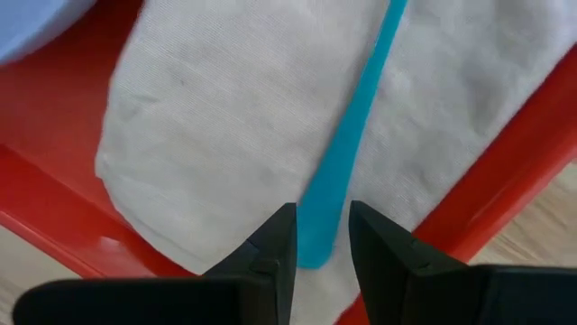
> What lateral and vertical jog brings the TCP onto the line toward the white napkin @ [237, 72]? Round it. Write numbers in words.
left three centimetres, up five centimetres
> What's the approach-axis offset to the teal handle from the fingertips? Round it. Write numbers in words.
one centimetre
